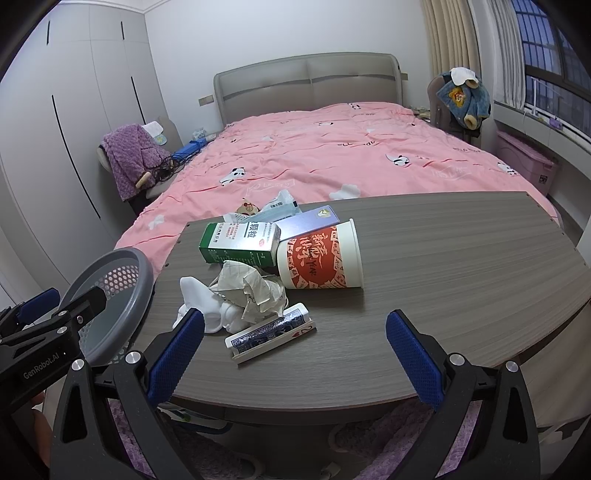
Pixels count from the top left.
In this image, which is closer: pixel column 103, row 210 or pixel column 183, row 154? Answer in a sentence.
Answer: It looks like pixel column 103, row 210 is nearer.
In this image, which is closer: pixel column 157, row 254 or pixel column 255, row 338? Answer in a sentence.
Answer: It looks like pixel column 255, row 338 is nearer.
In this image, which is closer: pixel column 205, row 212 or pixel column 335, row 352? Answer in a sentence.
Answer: It looks like pixel column 335, row 352 is nearer.
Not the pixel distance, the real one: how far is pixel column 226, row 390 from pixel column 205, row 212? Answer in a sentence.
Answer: They're about 50.1 cm apart.
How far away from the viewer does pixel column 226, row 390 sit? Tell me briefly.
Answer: Roughly 17.4 cm.
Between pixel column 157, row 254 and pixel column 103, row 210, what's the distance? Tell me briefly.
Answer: Looks like 119.3 cm.
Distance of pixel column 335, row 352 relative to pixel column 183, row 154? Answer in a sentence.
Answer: I'd say 177.6 cm.
